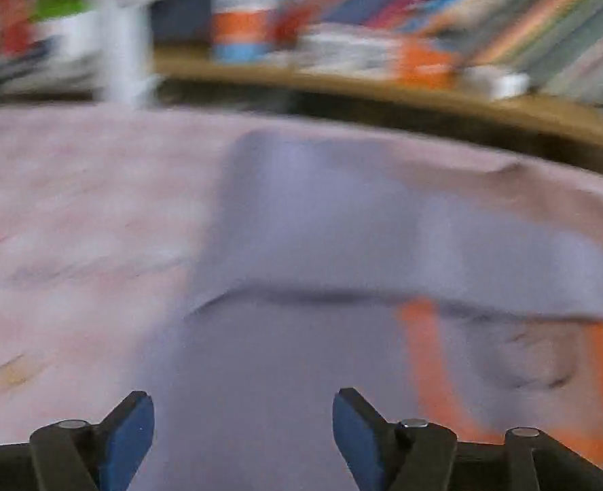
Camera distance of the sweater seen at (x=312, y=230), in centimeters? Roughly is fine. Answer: 31 cm
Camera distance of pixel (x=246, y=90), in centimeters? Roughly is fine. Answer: 59 cm
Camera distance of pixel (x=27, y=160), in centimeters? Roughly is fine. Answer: 39 cm
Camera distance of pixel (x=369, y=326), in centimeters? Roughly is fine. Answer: 26 cm
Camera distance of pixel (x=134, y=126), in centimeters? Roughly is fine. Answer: 45 cm
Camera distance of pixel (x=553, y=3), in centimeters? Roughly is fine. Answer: 46 cm
